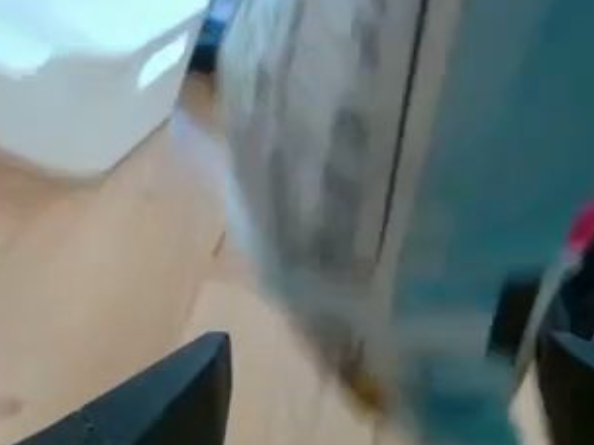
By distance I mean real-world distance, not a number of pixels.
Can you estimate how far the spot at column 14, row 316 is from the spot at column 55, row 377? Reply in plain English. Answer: That's roughly 3.6 cm.
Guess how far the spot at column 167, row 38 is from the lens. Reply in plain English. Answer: Depth: 35.6 cm.
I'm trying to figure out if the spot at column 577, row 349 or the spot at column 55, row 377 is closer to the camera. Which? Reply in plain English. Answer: It looks like the spot at column 577, row 349 is nearer.
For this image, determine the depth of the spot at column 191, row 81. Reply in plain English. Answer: About 48.0 cm.
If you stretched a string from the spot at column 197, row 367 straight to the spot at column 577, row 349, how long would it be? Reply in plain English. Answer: About 5.7 cm, straight-line.
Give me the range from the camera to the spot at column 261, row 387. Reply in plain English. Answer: Approximately 28.3 cm.
